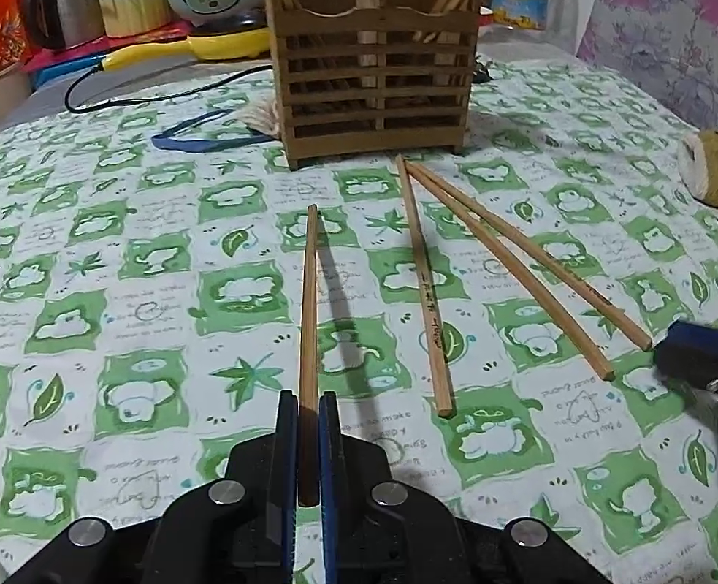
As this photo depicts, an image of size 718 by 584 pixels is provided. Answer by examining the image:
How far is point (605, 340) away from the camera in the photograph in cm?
20.8

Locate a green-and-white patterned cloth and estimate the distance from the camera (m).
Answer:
(130, 321), 0.203 m

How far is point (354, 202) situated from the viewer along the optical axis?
0.287 m

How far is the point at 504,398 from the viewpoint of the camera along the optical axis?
184 millimetres

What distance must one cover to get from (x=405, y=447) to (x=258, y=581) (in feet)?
0.363

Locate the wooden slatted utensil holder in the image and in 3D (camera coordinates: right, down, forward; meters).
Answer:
(375, 88), at (0.014, -0.142, 0.293)

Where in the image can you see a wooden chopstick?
[308, 307]

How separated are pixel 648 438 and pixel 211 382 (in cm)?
20.0

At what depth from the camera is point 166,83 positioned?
19.21 inches

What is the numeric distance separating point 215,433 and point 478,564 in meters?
0.128

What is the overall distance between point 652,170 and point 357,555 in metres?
0.432

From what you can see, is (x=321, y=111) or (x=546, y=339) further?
(x=321, y=111)

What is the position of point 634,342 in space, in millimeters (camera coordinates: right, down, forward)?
(148, 26, 207)

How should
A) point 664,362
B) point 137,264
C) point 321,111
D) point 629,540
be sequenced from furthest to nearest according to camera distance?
point 321,111, point 137,264, point 664,362, point 629,540

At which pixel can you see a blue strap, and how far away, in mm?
[185,145], 332 mm

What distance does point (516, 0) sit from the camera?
0.666 m

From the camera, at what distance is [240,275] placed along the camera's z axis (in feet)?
0.756

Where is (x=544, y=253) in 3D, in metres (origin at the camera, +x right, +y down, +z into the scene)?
(0.111, -0.022, 0.252)

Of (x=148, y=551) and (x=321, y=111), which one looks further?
(x=321, y=111)

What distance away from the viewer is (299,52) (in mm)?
261

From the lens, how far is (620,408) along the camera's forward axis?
7.07 inches
